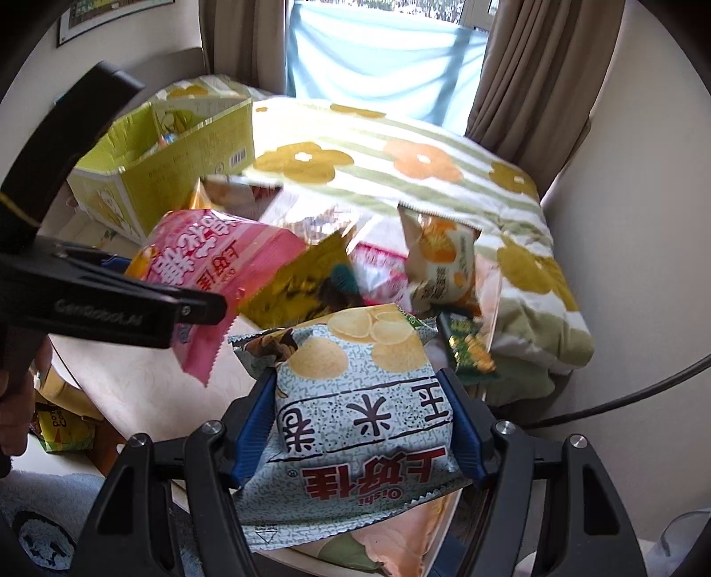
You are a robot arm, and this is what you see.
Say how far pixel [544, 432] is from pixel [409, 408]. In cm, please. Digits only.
74.8

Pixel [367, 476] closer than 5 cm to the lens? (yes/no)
no

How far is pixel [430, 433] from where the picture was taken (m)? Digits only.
0.078

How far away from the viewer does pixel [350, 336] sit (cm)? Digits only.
10.0

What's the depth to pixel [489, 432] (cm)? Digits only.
6.9

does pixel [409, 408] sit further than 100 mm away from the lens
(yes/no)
no

